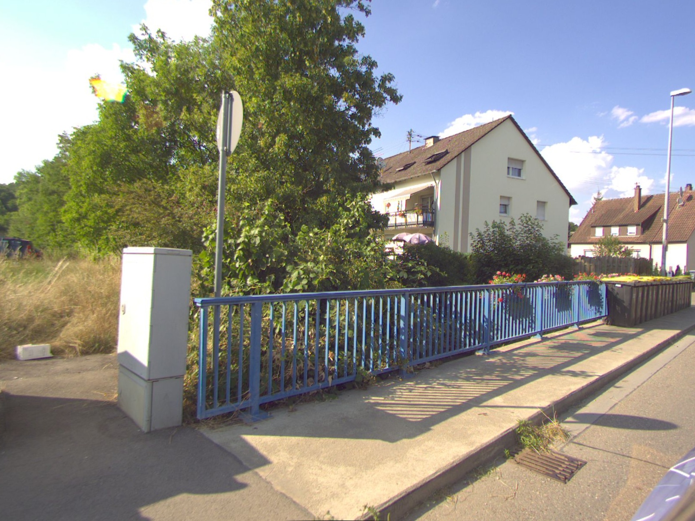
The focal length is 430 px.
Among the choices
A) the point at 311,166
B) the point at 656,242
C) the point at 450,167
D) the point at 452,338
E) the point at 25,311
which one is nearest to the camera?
the point at 25,311

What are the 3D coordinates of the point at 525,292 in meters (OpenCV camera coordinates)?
(3.01, 0.53, 7.39)

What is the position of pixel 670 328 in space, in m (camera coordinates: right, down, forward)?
(7.06, 1.44, 9.61)

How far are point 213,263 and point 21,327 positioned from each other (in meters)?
3.03

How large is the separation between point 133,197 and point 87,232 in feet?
31.7

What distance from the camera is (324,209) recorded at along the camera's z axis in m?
12.6

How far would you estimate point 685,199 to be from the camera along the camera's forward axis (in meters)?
45.4

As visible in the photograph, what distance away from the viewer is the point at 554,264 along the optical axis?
18019mm

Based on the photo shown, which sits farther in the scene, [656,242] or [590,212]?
[590,212]

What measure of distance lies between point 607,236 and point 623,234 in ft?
11.4

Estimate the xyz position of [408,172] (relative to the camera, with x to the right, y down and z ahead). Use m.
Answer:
(4.33, -5.96, 30.41)

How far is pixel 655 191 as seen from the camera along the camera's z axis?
49.7m

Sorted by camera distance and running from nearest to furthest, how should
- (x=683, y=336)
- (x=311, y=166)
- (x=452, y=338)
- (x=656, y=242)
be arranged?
(x=683, y=336) → (x=311, y=166) → (x=452, y=338) → (x=656, y=242)

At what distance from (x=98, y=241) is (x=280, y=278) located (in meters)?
15.6

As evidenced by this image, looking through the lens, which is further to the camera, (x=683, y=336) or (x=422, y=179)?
(x=422, y=179)

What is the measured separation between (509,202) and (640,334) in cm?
2321

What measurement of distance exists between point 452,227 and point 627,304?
17919 millimetres

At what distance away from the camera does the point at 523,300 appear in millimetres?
7263

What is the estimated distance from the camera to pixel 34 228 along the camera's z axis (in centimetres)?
7334

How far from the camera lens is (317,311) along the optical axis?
5018 mm

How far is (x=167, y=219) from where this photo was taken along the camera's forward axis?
30.7 feet

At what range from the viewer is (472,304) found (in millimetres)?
6167

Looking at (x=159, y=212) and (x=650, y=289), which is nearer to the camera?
(x=159, y=212)
